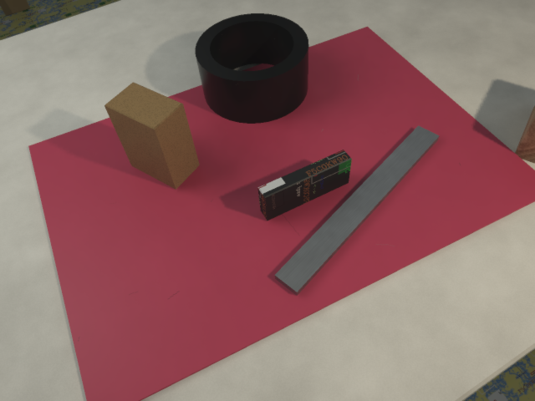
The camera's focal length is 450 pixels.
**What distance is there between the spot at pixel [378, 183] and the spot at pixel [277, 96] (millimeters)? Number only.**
117

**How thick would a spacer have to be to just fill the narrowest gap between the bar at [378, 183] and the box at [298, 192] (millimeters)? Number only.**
11

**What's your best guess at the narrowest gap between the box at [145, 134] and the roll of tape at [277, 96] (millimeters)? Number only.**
58

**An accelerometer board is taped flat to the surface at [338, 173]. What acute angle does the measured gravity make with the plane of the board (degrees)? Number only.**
0

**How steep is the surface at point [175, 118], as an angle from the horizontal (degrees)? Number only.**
90

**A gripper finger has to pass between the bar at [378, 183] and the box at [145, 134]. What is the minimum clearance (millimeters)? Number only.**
116

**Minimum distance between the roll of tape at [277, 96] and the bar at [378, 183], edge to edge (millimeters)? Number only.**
101

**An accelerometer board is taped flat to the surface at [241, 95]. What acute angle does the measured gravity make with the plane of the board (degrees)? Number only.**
0

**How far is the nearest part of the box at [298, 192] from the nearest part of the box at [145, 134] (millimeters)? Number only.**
72

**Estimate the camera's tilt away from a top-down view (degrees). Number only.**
37

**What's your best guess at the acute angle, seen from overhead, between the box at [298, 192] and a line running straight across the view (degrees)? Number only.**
28

